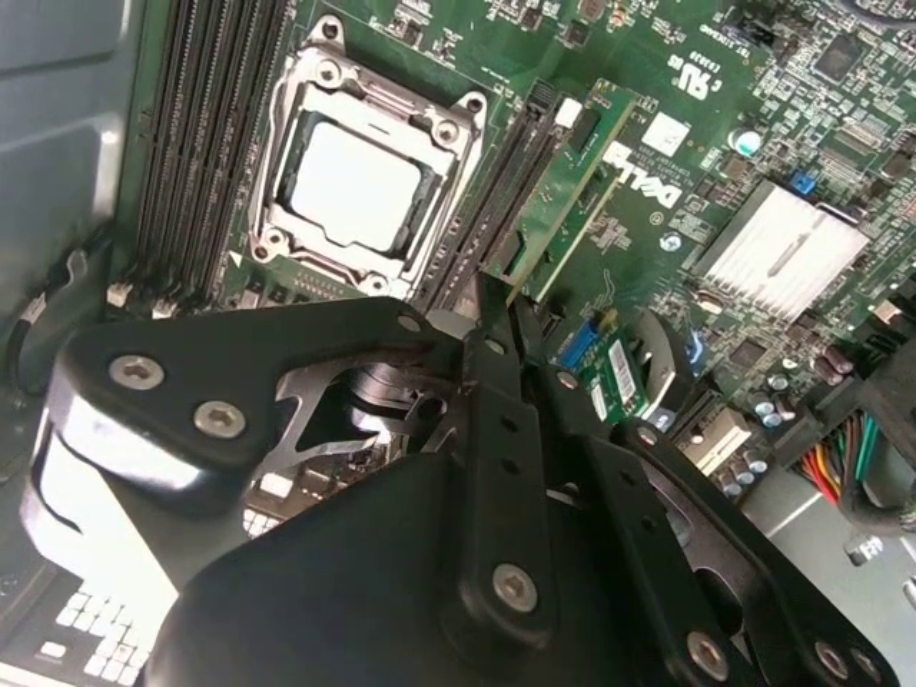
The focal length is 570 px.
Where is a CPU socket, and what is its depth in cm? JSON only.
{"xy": [367, 168], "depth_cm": 21.3}
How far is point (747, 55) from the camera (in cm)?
18.8
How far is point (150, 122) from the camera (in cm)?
21.6
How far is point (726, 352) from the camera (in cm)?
25.0
